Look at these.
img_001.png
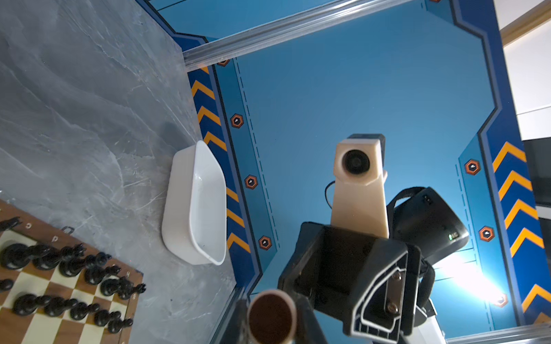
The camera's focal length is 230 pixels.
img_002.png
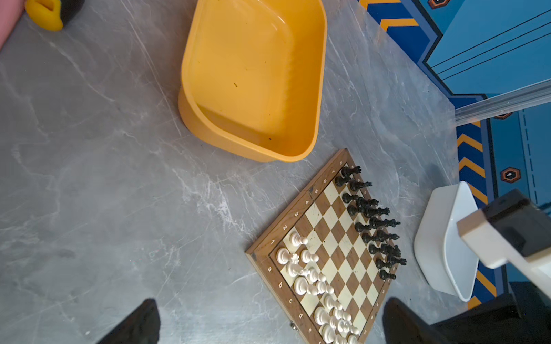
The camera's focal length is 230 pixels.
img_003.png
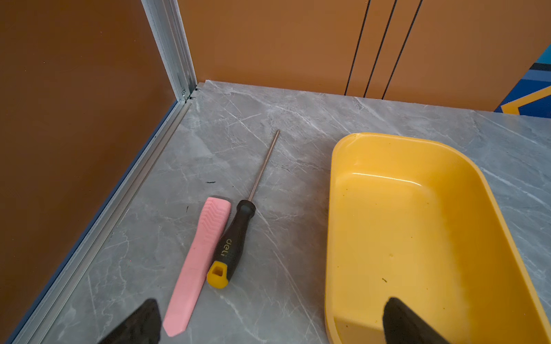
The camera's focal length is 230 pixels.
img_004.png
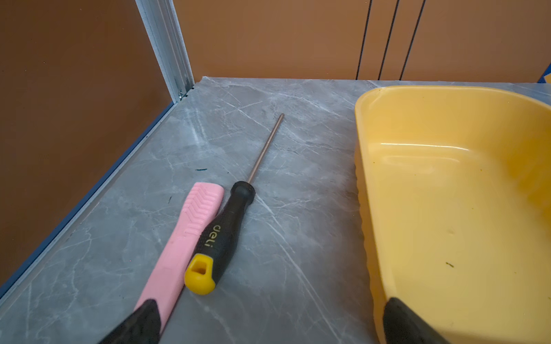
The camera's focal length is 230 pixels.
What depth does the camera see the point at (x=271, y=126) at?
about 12.7 inches
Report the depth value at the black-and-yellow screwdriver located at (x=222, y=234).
about 6.9 inches
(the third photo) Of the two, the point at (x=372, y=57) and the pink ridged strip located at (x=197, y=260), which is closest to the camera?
the pink ridged strip located at (x=197, y=260)
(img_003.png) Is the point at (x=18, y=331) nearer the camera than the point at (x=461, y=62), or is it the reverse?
the point at (x=18, y=331)
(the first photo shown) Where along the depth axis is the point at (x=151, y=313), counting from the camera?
about 13.6 inches
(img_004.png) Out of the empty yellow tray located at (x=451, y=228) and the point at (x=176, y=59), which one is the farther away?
the point at (x=176, y=59)
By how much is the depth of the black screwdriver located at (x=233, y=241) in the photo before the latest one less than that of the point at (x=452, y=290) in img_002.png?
9.2 inches
